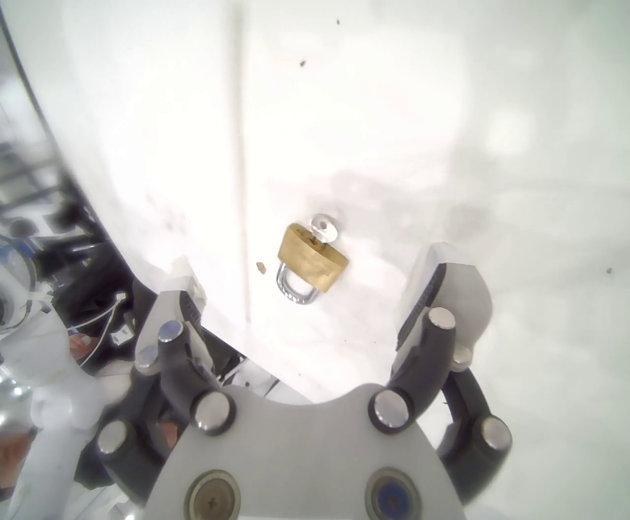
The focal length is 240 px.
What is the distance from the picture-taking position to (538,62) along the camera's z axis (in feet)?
0.208

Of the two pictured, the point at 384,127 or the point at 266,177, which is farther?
the point at 266,177

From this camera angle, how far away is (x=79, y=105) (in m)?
0.227

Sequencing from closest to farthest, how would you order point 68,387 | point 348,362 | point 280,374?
point 348,362 < point 280,374 < point 68,387

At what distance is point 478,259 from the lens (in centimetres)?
10.6

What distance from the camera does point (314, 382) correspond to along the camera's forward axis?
298 millimetres

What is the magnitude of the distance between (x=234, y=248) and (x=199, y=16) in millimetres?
158

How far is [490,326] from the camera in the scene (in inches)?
4.78

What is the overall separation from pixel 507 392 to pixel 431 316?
0.124m

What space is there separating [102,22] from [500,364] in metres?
0.343

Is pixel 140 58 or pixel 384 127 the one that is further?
pixel 140 58

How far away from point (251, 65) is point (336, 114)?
0.051m

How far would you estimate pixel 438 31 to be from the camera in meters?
0.073

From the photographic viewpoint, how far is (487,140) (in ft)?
0.269

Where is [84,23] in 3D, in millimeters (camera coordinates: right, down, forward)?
(-173, -174, 158)

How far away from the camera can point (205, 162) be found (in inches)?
6.74

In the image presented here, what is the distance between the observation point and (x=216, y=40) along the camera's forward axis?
11.5cm

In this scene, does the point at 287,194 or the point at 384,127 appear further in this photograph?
the point at 287,194

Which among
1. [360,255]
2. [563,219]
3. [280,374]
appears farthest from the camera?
[280,374]

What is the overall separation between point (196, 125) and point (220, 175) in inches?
1.37

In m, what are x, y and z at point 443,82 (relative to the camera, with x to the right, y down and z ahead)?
(0.047, -0.059, 0.080)

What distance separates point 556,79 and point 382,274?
0.356ft

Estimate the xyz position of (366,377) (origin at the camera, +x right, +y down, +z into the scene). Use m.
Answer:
(0.054, 0.121, 0.220)
